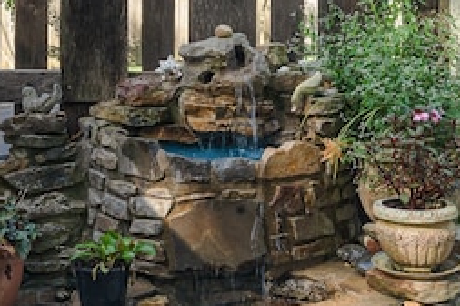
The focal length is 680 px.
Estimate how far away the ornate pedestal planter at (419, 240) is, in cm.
254.3
